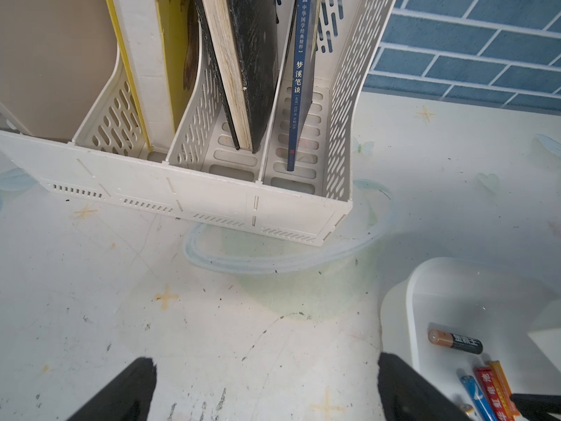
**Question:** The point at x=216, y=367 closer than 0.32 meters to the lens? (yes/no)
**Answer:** Yes.

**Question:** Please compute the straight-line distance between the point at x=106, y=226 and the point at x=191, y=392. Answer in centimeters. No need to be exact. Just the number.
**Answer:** 19

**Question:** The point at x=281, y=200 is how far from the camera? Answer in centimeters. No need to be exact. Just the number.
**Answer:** 22

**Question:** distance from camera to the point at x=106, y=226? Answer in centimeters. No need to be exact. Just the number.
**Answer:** 25

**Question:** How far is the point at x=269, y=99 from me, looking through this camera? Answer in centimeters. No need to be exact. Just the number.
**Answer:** 32

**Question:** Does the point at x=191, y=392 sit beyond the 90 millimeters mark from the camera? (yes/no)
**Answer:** Yes.

